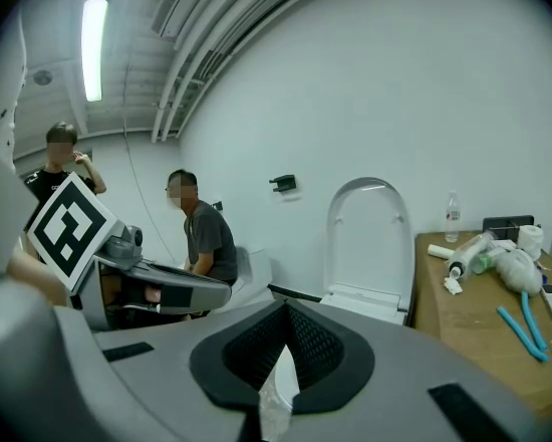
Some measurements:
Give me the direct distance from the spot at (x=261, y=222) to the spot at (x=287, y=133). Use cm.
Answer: It's about 78.3 centimeters.
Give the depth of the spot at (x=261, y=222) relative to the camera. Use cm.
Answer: 139.4 centimeters from the camera.
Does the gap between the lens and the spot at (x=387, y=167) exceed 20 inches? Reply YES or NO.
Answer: YES.
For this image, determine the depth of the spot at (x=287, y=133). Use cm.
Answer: About 98.3 centimeters from the camera.
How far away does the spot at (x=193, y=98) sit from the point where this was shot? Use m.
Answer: I'd estimate 1.664 meters.
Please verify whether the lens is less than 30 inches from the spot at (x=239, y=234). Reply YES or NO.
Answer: NO.
